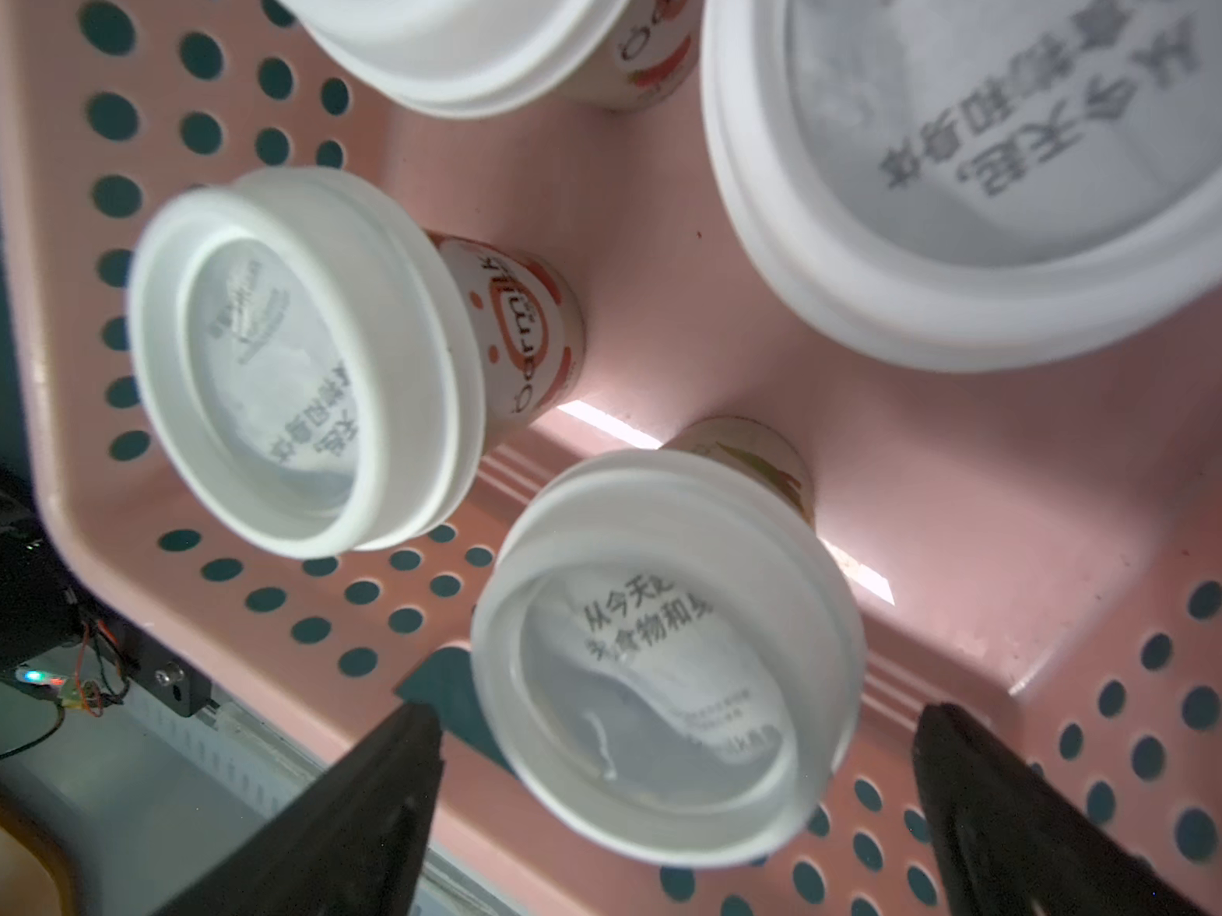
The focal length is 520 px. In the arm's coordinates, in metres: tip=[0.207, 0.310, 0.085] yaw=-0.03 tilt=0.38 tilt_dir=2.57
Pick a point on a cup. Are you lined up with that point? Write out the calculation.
Cup: pixel (633, 629)
Spot straight below the gripper: (666, 739)
Offset right in the picture ≈ -0.005 m
Offset up in the picture ≈ 0.023 m
Picture right, in the arm's axes = (cos(yaw), sin(yaw)) = (cos(-0.03), sin(-0.03)) = (1.000, -0.030)
Picture up, in the arm's axes = (-sin(yaw), cos(yaw)) = (0.030, 1.000)
Move = offset right × picture right + offset up × picture up = -0.005 × (1.000, -0.030) + 0.023 × (0.030, 1.000) = (-0.004, 0.023) m
Target = tip + move = (0.207, 0.310) + (-0.004, 0.023) = (0.203, 0.333) m
Length of the move = √((-0.004)² + 0.023²) = 0.023 m
Lined up (within 0.02 m)? 0.023 ≥ 0.02, so no
